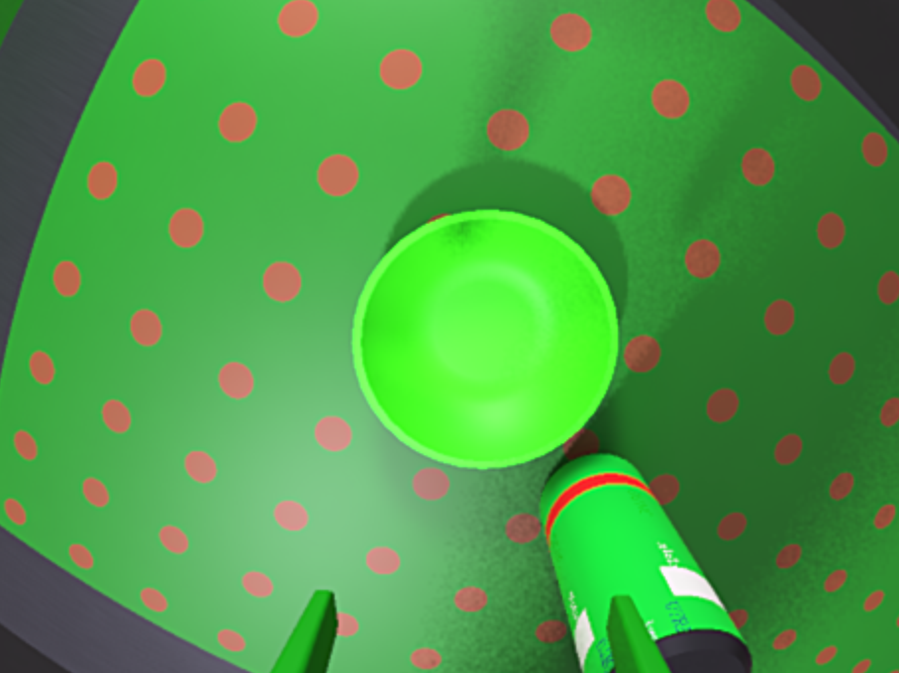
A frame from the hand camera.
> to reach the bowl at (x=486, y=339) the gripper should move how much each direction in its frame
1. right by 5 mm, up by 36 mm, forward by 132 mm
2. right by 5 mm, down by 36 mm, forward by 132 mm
1
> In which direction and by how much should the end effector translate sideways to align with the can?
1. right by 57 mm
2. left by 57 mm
1
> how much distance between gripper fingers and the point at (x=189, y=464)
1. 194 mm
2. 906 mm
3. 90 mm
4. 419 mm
1
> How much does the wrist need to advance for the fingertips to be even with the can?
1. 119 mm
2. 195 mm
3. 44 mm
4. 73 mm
3
